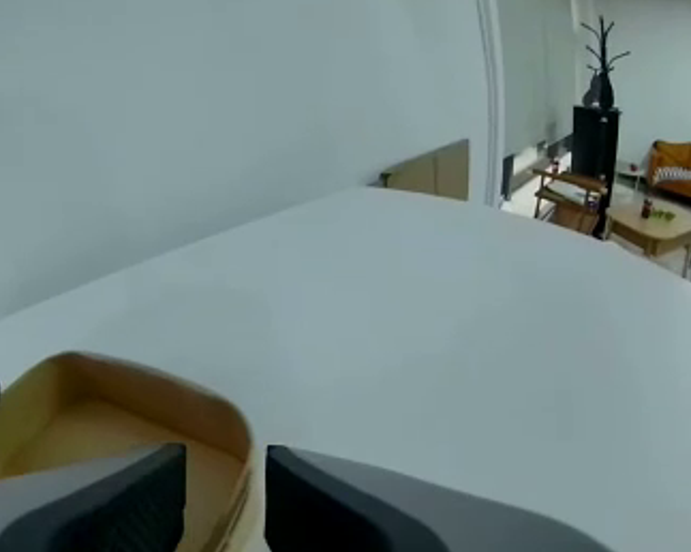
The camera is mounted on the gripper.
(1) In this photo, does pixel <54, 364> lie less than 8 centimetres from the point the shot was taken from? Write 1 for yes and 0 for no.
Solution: 0
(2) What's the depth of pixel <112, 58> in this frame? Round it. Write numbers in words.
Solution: Thirty-six centimetres
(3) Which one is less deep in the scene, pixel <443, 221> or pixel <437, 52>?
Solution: Pixel <443, 221>
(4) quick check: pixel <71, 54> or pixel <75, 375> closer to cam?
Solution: Pixel <75, 375>
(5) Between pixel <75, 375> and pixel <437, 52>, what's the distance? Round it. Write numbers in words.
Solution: One hundred twenty-one centimetres
